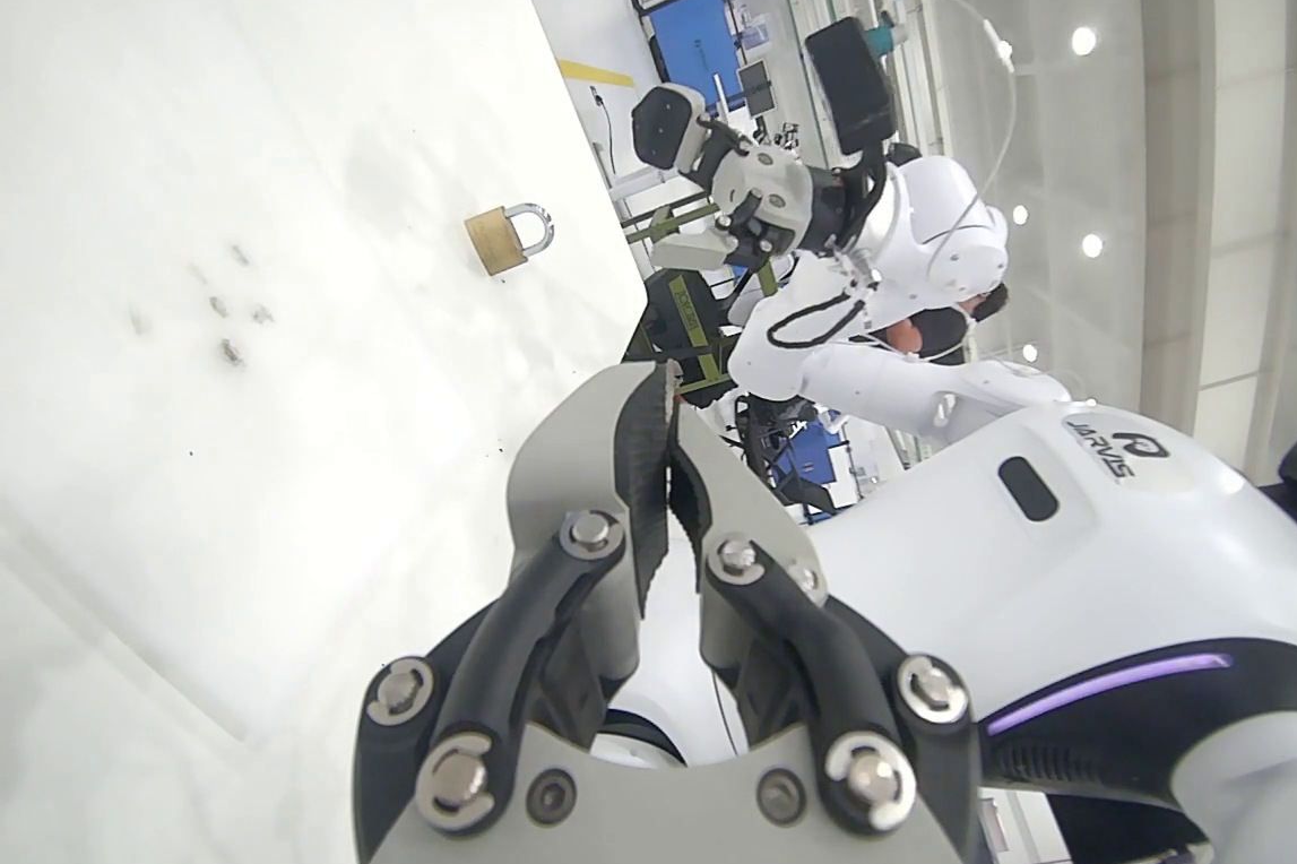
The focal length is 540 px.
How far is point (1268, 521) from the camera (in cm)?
31.4
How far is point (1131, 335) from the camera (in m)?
4.390
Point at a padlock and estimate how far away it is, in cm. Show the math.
Position in the image: (494, 238)
Edge pixels: (502, 208), (523, 262)
Apparent size = sqrt((523 - 502)^2 + (262 - 208)^2) = 58 px
True size: about 4.2 cm
Distance from the camera = focal length * true size / apparent size = 540 * 4.2 / 58 = 39.1 cm
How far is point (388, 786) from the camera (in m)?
0.063
